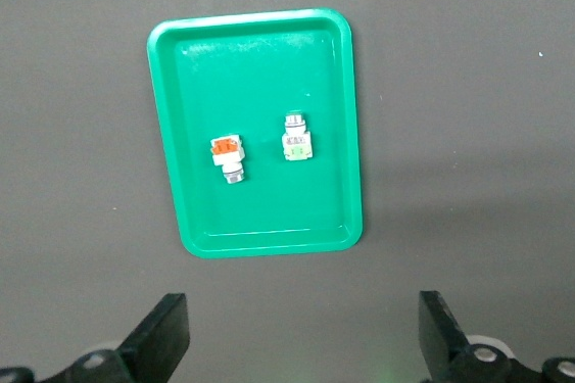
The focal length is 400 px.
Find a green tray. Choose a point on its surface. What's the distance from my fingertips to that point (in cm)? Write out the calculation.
Where the fingertips would meet: at (305, 318), depth ≈ 16.4 cm
Green tray: at (230, 75), depth ≈ 53.9 cm
Forward = object depth − fingertip depth = 53.9 − 16.4 = 37.5 cm
Right of the fingertips ≈ -12.6 cm
Down from the fingertips ≈ -19.0 cm
Total distance = √(forward² + right² + down²) = √(37.5² + (-12.6)² + (-19.0)²) = 43.9 cm
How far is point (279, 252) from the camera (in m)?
0.577
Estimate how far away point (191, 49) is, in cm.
53.1
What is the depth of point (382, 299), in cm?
62.6
